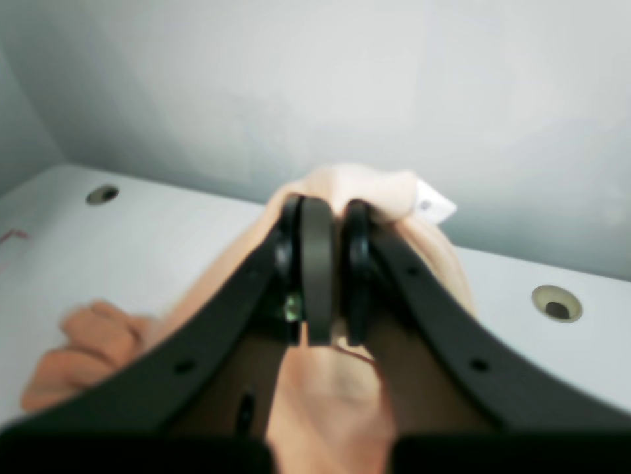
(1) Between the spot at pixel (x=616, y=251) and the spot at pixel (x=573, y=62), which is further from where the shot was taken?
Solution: spot at pixel (x=616, y=251)
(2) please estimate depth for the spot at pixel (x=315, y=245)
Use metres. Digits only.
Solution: 0.092
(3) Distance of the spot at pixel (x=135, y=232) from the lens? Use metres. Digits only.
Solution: 0.730
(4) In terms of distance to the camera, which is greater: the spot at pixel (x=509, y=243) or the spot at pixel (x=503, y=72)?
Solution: spot at pixel (x=509, y=243)
